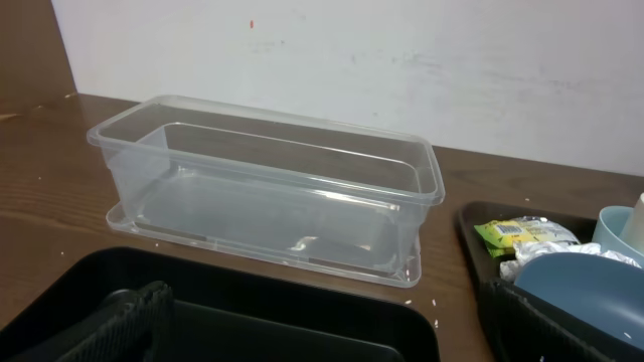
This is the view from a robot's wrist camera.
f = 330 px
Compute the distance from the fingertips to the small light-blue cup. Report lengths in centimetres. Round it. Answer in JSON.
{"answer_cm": 44}

